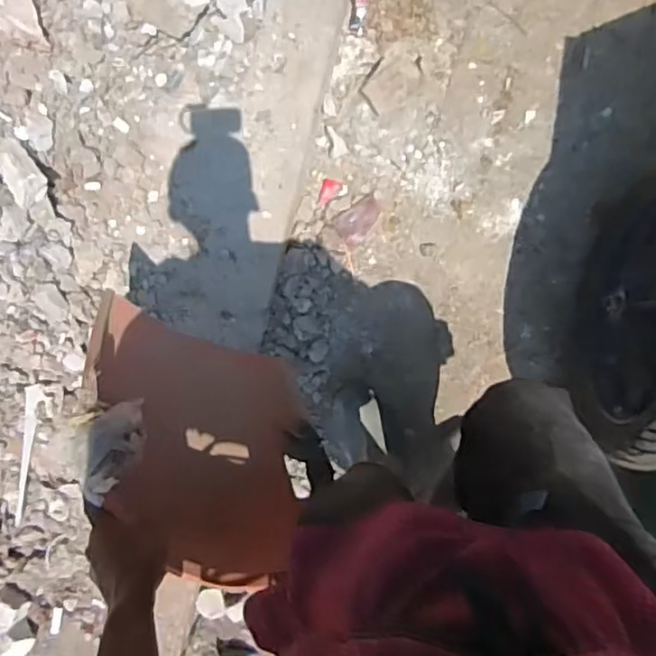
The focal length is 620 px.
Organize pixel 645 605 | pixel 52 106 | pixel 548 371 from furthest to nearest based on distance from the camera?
pixel 548 371 → pixel 52 106 → pixel 645 605

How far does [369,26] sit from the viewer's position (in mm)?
1307

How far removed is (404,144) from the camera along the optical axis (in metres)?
1.322

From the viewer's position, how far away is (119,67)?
1207 millimetres

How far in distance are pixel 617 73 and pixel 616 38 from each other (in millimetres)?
67

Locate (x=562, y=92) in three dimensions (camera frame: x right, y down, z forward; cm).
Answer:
(44.9, -47.9, 130.5)

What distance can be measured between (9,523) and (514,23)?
150.8cm

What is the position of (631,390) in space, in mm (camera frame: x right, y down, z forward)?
(475, 90, 1143)

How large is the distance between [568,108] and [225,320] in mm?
802

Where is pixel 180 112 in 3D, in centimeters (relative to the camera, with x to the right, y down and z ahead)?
(-31.9, -46.6, 125.4)

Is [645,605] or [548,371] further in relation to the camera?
[548,371]

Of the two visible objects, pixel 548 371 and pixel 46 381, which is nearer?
pixel 46 381

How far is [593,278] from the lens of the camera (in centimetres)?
123.8

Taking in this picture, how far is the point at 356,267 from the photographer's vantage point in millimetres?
1368

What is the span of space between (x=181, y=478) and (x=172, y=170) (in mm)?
647

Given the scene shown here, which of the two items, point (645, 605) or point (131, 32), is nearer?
point (645, 605)

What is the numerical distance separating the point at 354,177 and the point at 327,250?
0.548 ft

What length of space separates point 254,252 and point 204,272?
0.113 meters

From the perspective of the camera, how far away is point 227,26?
117.3 centimetres

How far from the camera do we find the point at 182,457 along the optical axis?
948 millimetres

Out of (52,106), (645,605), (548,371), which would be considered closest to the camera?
(645,605)

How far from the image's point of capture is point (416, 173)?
1.329m

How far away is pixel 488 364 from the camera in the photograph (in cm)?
136.3
